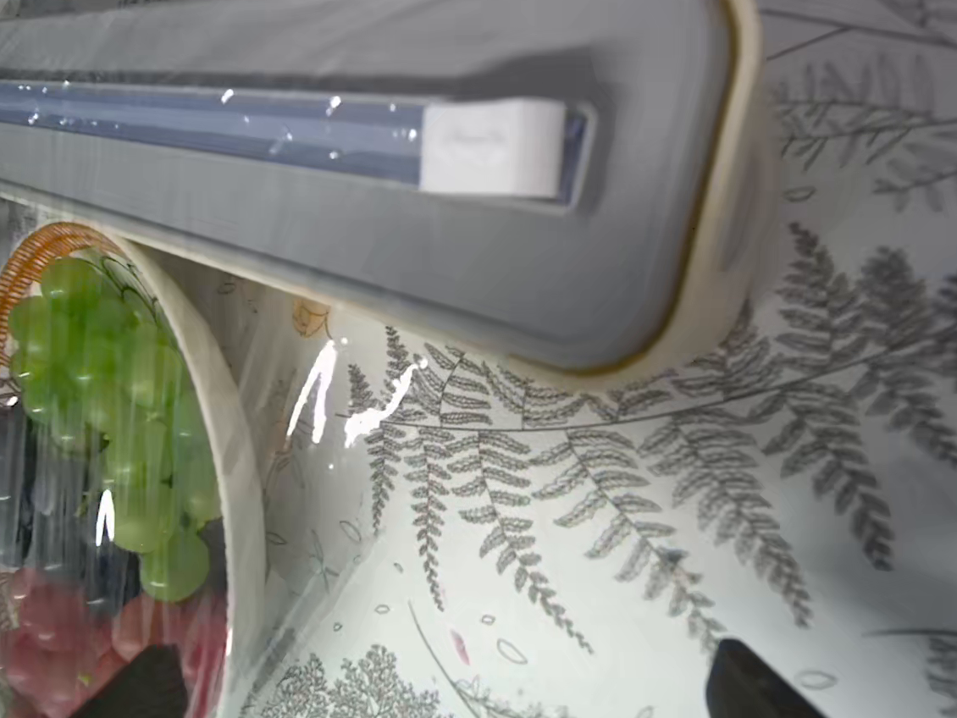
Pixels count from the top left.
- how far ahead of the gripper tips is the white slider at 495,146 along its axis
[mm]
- 17 millimeters.
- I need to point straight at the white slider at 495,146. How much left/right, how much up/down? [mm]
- Right by 7 millimeters, up by 77 millimeters.
